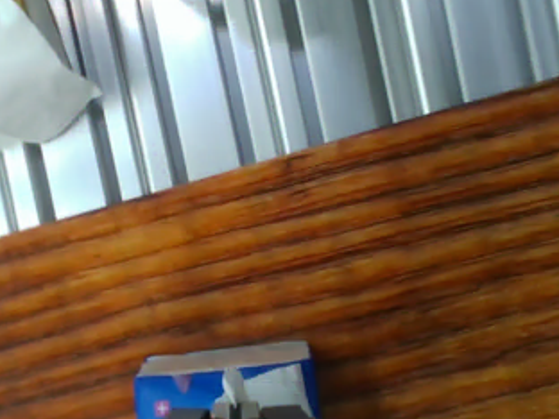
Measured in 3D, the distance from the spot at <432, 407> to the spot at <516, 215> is 11.5 cm.
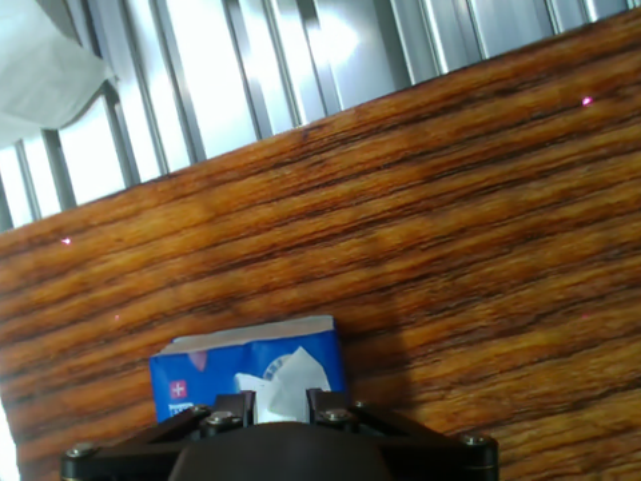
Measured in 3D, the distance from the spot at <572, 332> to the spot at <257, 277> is 16.8 cm.
